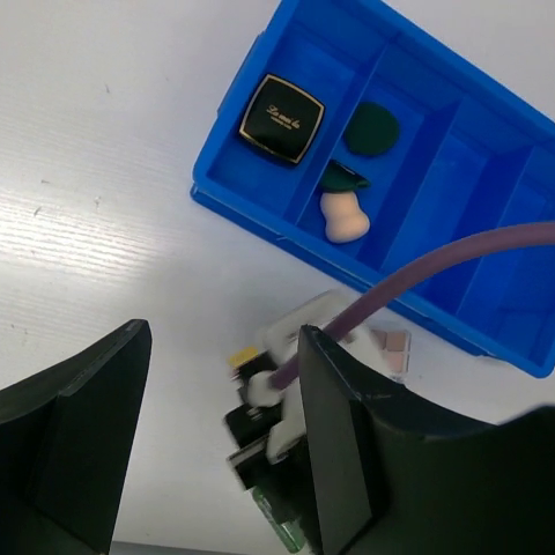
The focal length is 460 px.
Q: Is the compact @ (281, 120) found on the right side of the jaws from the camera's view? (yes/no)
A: Yes.
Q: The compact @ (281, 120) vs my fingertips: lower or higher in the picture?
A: Higher.
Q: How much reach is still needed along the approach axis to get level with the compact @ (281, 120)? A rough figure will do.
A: Approx. 28 cm.
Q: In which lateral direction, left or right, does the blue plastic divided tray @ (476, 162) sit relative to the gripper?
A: Right.
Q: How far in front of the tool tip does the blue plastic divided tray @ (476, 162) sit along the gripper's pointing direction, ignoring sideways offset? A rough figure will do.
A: Approx. 30 cm.
